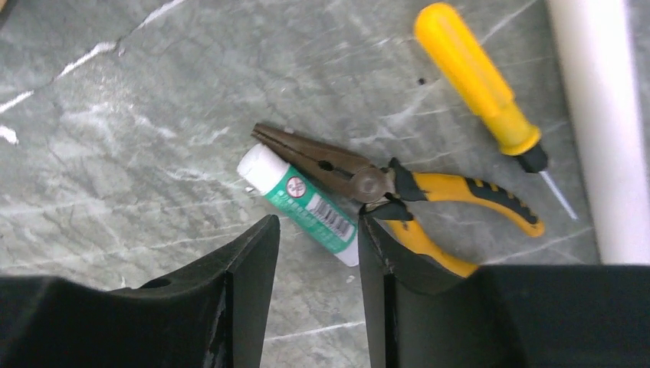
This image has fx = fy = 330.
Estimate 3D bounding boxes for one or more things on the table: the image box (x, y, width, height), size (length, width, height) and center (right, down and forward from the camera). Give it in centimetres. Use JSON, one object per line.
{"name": "yellow screwdriver", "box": [414, 2, 164, 218], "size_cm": [12.6, 1.9, 1.8], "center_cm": [8.5, -3.2, 16.0]}

